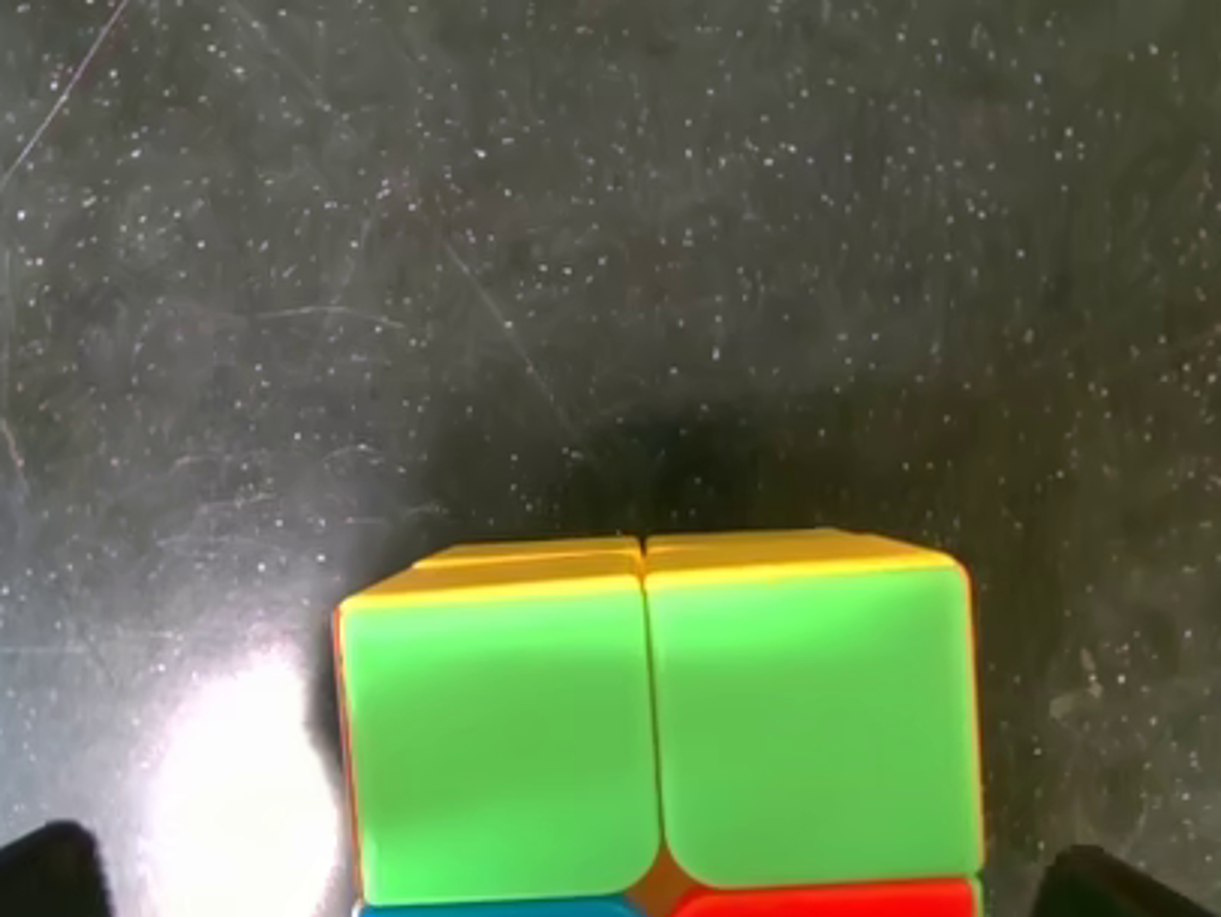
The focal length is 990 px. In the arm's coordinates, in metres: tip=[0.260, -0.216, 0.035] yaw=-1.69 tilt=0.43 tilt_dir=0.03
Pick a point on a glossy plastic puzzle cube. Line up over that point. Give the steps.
Glossy plastic puzzle cube: pixel (660, 798)
Spot straight below the gripper: (572, 852)
Error right in the picture ≈ 0.008 m
Error up in the picture ≈ 0.012 m
Picture right, in the arm's axes = (cos(yaw), sin(yaw)) = (cos(-1.69), sin(-1.69)) = (-0.119, -0.993)
Picture up, in the arm's axes = (-sin(yaw), cos(yaw)) = (0.993, -0.119)
Move = error right * picture right + error up * picture up = 0.008 * (-0.119, -0.993) + 0.012 * (0.993, -0.119) = (0.011, -0.009) m
New position = tip + move = (0.260, -0.216) + (0.011, -0.009) = (0.271, -0.225) m
Distance to move = sqrt(0.011^2 + (-0.009)^2) = 0.014 m
Already lined up (within 0.02 m)? 0.014 < 0.02, so yes
